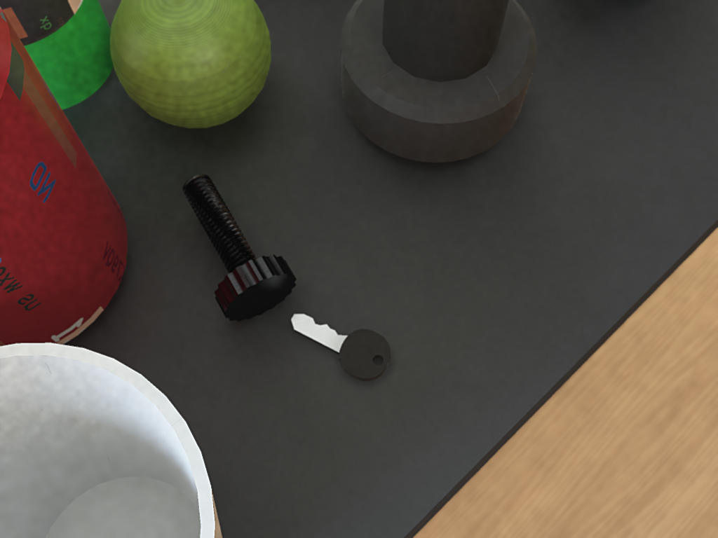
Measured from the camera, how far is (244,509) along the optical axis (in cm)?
25.3

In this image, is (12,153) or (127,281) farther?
(127,281)

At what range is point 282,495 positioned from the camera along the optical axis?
0.255 metres

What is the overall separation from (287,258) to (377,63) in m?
0.083

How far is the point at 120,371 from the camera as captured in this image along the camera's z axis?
6.80 inches

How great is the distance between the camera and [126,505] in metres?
0.249

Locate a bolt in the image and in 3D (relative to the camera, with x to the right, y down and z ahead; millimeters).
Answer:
[246,274], at (-39, 2, 258)

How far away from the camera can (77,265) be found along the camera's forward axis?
246 millimetres

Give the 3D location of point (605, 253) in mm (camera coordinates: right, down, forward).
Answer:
(96, -6, 292)

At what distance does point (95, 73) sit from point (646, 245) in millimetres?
238

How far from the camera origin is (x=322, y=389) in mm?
270

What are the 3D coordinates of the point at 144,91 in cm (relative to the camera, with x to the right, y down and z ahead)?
(-8.0, -6.6, 28.0)

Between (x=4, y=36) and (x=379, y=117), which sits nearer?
(x=4, y=36)

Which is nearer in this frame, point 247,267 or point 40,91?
point 40,91

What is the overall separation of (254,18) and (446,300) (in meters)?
0.130

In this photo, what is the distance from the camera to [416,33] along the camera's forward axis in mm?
263

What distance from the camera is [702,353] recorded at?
914mm

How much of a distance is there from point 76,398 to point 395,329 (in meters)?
0.121
